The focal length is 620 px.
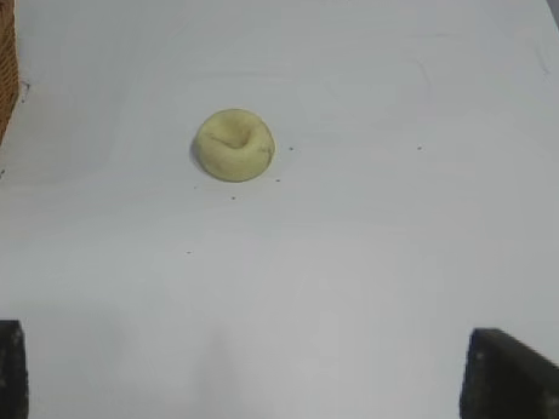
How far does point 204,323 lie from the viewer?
0.415 metres

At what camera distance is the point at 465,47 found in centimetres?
59.6

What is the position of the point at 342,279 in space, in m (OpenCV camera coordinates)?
(0.043, 0.048, 0.433)

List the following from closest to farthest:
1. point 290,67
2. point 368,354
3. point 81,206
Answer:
point 368,354 → point 81,206 → point 290,67

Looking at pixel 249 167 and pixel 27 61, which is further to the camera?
pixel 27 61

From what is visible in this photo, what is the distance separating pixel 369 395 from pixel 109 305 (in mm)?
183

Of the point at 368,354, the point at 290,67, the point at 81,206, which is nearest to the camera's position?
the point at 368,354

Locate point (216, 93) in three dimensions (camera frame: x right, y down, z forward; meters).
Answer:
(-0.058, -0.106, 0.567)

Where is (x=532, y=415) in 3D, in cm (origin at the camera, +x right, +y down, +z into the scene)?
(3.9, 3.2, 10.0)

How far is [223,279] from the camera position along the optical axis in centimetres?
43.7

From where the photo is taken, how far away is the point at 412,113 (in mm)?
538

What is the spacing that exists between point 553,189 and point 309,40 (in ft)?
0.881

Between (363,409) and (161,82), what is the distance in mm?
353

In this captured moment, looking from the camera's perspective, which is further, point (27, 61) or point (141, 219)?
point (27, 61)

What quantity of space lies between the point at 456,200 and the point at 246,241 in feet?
0.524

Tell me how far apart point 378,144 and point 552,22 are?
0.801ft

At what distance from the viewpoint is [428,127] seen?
526 mm

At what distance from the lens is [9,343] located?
108 millimetres

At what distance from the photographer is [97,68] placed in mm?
600

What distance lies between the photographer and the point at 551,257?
1.435ft

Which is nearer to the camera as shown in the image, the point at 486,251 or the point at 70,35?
the point at 486,251

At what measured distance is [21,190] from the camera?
19.54 inches

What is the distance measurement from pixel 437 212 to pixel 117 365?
251 millimetres
